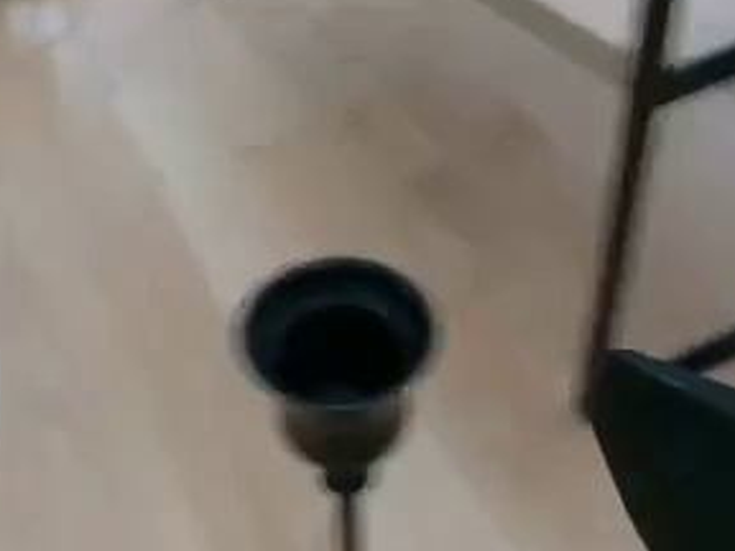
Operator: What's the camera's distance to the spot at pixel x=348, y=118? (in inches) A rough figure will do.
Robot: 18 inches or so.
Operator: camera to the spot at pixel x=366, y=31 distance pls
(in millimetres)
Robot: It's roughly 514 millimetres from the lens.
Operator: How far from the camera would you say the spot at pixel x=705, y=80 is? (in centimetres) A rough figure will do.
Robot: The spot at pixel x=705, y=80 sits about 22 centimetres away.
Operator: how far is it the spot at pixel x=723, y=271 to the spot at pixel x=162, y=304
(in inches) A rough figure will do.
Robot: About 9 inches.
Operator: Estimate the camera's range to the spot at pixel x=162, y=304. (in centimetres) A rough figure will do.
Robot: About 37 centimetres.
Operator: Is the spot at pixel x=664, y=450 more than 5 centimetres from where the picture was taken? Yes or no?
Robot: yes
